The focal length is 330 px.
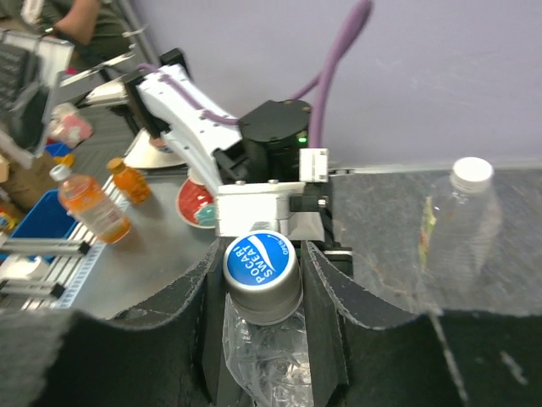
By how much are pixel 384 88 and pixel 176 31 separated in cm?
42.1

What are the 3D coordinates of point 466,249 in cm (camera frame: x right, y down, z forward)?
(26.2, 6.1, 43.8)

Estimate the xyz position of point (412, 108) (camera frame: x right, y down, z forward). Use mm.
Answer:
(289, -193, 664)

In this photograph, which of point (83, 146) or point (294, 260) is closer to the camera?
point (294, 260)

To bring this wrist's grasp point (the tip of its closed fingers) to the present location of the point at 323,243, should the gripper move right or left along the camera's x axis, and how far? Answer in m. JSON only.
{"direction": "right", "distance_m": 0.039}

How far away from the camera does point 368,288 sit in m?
0.553

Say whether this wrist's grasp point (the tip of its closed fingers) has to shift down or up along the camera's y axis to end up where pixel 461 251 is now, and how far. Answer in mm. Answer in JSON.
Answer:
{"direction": "down", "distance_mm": 43}

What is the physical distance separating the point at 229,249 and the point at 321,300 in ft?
0.176

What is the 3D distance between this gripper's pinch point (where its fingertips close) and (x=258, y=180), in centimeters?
13.1

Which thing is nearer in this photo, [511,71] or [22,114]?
[22,114]

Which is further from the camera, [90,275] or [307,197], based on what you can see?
[90,275]

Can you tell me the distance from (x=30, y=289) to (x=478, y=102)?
99.4 centimetres

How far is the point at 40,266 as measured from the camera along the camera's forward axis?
75.9 cm

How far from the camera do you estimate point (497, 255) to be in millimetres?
537

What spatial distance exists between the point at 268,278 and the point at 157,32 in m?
0.686

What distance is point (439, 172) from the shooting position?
678mm

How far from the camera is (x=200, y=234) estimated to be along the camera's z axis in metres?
0.717

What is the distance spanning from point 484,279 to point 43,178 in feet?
8.288

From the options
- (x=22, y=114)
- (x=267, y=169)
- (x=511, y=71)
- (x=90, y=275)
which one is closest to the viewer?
(x=267, y=169)

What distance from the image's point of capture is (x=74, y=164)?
8.583 ft

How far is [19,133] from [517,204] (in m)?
0.828

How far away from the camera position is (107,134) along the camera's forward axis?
279.4cm

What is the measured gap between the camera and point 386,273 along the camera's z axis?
0.564 meters

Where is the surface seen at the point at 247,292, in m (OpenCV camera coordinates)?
(-0.006, 0.024, 0.090)

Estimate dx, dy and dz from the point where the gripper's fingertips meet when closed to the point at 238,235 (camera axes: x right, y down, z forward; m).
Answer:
(-0.015, -0.004, 0.028)

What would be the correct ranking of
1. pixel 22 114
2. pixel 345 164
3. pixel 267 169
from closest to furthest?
pixel 267 169, pixel 22 114, pixel 345 164

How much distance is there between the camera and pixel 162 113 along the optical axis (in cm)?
44.1
